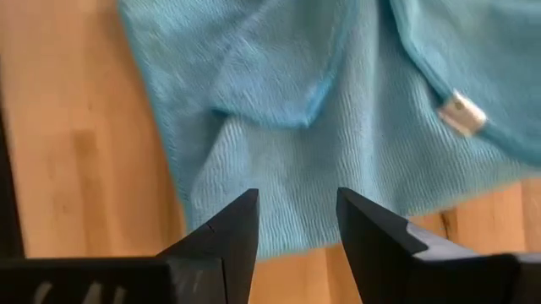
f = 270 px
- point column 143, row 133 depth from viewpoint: 16.8 cm
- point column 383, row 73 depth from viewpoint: 16.7 cm
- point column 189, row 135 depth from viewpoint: 16.7 cm
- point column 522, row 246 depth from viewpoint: 18.0 cm
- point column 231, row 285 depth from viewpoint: 6.4 cm
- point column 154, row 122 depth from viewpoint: 16.8 cm
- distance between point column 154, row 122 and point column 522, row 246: 25.2 cm
